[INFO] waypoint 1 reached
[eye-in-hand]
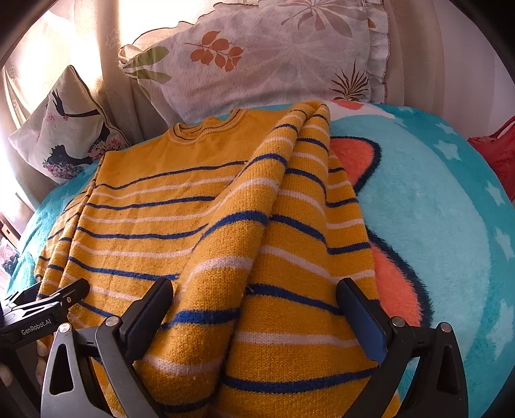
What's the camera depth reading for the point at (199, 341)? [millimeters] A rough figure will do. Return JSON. {"result_mm": 62}
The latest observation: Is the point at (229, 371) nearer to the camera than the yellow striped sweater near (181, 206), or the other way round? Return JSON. {"result": "point at (229, 371)"}
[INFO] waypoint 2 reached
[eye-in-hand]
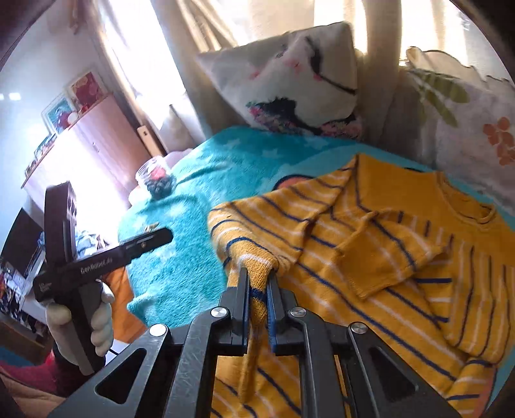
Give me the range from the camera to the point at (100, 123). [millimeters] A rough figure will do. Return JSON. {"result_mm": 1089}
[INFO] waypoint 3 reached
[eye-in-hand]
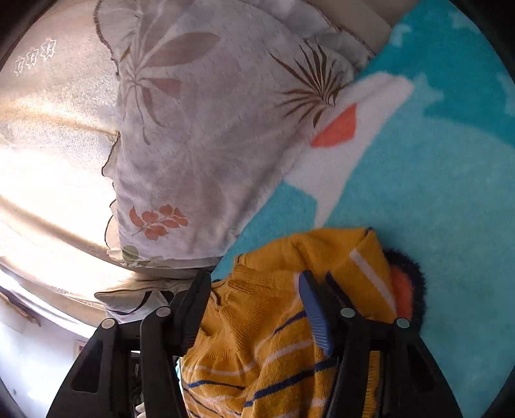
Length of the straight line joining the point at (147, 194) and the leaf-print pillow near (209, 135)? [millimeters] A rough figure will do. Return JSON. {"result_mm": 100}
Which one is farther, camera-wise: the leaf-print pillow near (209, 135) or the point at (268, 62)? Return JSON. {"result": "leaf-print pillow near (209, 135)"}
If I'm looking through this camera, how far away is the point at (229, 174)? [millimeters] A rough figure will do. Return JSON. {"result_mm": 199}
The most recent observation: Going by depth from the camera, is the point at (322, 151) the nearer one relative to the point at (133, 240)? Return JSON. {"result": true}
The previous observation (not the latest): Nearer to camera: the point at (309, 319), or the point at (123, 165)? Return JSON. {"result": "point at (309, 319)"}
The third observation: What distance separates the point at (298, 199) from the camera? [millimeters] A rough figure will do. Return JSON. {"result_mm": 190}
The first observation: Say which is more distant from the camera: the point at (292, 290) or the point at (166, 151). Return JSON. {"result": "point at (166, 151)"}
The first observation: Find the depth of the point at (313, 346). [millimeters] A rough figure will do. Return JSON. {"result_mm": 71}
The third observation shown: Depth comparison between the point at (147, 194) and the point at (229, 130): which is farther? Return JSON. {"result": "point at (147, 194)"}
